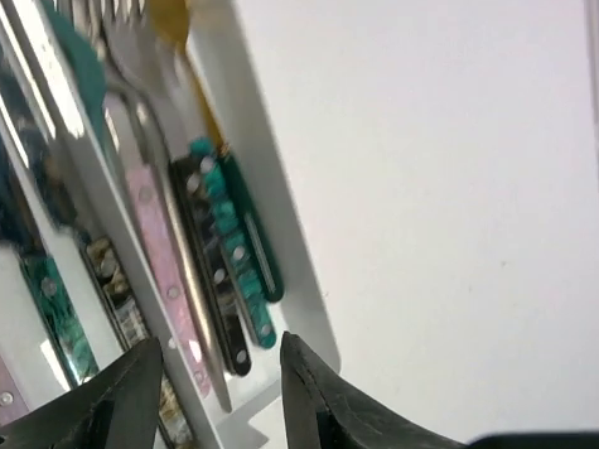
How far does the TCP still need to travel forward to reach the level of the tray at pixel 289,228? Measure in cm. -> Roughly 9.6 centimetres ahead of the tips.
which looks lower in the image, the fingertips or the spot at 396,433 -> In the image, the spot at 396,433 appears lower than the fingertips.
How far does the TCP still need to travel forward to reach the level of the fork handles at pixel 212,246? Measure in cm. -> Roughly 8.5 centimetres ahead of the tips.
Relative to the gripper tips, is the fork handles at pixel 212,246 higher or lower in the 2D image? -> The fork handles at pixel 212,246 is higher in the 2D image.
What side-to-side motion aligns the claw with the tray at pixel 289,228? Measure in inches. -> Probably 1.2 inches to the right.
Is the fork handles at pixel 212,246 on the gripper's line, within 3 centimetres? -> Nope
